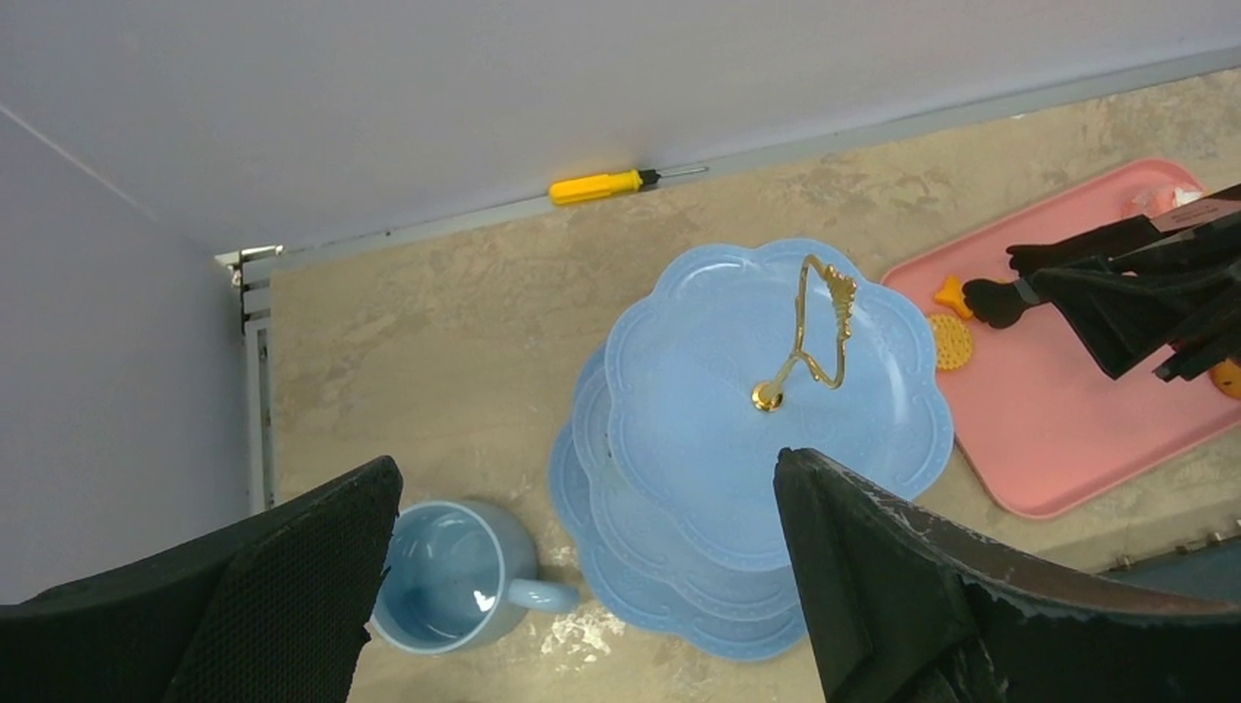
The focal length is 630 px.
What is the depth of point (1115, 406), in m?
0.485
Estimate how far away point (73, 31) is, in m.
0.355
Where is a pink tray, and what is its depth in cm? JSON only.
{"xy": [1066, 431], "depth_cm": 48.1}
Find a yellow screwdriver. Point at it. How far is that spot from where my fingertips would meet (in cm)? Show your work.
Where the fingertips would meet: pixel (596, 464), depth ≈ 14.8 cm
Yellow screwdriver: pixel (571, 191), depth ≈ 57.0 cm
Ahead = object depth − fingertip depth = 57.0 − 14.8 = 42.2 cm
Right of the fingertips ≈ -4.5 cm
Down from the fingertips ≈ -17.6 cm
Total distance = √(ahead² + right² + down²) = √(42.2² + (-4.5)² + (-17.6)²) = 45.9 cm
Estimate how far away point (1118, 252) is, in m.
0.385
